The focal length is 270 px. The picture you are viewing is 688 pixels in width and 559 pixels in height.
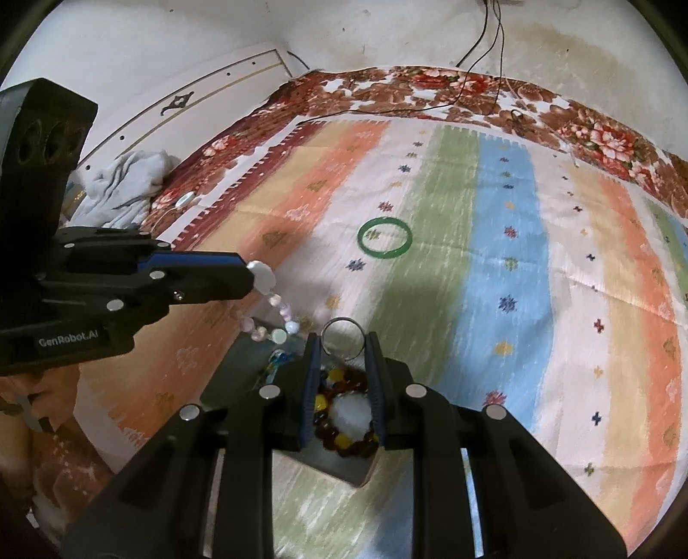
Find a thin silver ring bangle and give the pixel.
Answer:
(343, 333)

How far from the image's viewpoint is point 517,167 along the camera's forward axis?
40.9 centimetres

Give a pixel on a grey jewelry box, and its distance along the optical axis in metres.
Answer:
[241, 379], 0.230 metres

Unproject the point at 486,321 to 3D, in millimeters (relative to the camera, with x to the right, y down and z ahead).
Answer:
(154, 46, 252)

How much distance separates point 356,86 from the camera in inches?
30.02

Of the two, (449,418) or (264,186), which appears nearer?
(449,418)

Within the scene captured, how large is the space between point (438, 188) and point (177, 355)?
452mm

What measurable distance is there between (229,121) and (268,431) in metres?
1.06

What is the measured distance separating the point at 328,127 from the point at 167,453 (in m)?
0.72

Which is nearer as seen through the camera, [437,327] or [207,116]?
[437,327]

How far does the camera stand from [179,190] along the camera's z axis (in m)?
0.55

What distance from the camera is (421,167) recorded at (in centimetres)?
44.0

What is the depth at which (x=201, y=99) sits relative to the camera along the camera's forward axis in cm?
69.8

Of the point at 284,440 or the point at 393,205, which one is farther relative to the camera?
the point at 393,205

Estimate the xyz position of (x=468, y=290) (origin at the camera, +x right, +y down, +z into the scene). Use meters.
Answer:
(0.142, 0.014, 0.279)

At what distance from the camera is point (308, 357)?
0.334ft

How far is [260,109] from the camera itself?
0.82 m

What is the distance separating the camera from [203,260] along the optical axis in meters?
0.12

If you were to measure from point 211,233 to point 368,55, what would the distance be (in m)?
0.99
